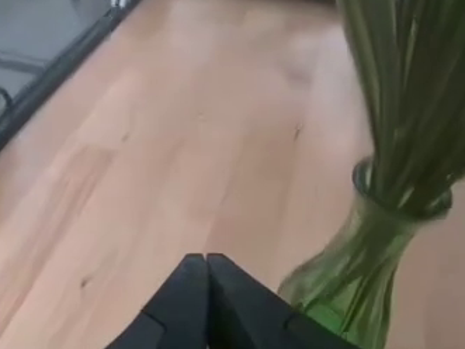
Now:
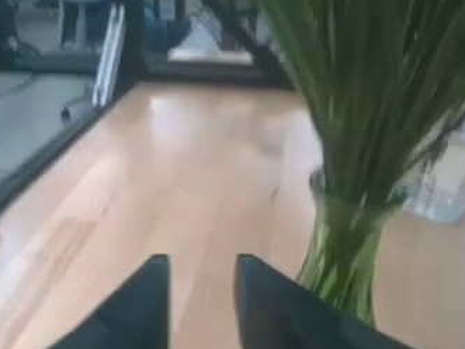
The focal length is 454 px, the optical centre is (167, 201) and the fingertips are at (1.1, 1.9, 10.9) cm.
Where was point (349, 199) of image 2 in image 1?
[391, 203]
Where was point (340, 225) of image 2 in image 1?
[374, 222]
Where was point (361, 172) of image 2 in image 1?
[416, 180]
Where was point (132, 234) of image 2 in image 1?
[152, 165]
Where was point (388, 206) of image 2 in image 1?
[428, 216]
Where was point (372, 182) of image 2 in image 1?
[422, 184]
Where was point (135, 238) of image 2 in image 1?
[155, 170]
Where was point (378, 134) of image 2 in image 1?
[443, 148]
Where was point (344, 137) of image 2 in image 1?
[404, 143]
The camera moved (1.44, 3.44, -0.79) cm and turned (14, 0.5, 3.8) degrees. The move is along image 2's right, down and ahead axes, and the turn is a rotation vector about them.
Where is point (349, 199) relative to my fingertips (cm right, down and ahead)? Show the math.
In image 1: (391, 203)
Lens distortion: small
Without the rotation = (391, 203) rotated by (-14, -0.5, -3.8) degrees = (396, 301)
Shift in y = 301 - 199 = 102 px
Pixels from centre = 301 - 201 = 100 px
Depth = (focal length × move down - pixels from centre × move ahead) / shift = (454 × 3.44 - 100 × (-0.79)) / 102 = (1561.76 - (-79)) / 102 = 1640.76 / 102 = 16.1 cm
Right of the camera = (x - centre x) × depth / focal length = (349 - 167) × 16.1 / 454 = 6.5 cm
Down from the camera = (y - centre y) × depth / focal length = (199 - 201) × 16.1 / 454 = -0.1 cm
From the fingertips = (right, down, depth) - fingertips = (6.5, -0.1, 16.1) - (1.1, 1.9, 10.9) = (5.4, -2.0, 5.2) cm
Would closing now pinch that exact spot? no
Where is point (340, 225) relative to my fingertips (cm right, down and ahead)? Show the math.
In image 1: (374, 222)
Lens distortion: small
Without the rotation = (374, 222) rotated by (-14, -0.5, -3.8) degrees = (382, 322)
Shift in y = 322 - 225 = 97 px
Pixels from centre = 322 - 201 = 121 px
Depth = (focal length × move down - pixels from centre × move ahead) / shift = (454 × 3.44 - 121 × (-0.79)) / 97 = (1561.76 - (-95.59)) / 97 = 1657.35 / 97 = 17.1 cm
Right of the camera = (x - centre x) × depth / focal length = (340 - 167) × 17.1 / 454 = 6.5 cm
Down from the camera = (y - centre y) × depth / focal length = (225 - 201) × 17.1 / 454 = 0.9 cm
From the fingertips = (right, down, depth) - fingertips = (6.5, 0.9, 17.1) - (1.1, 1.9, 10.9) = (5.4, -1.0, 6.2) cm
Would closing now pinch that exact spot? no
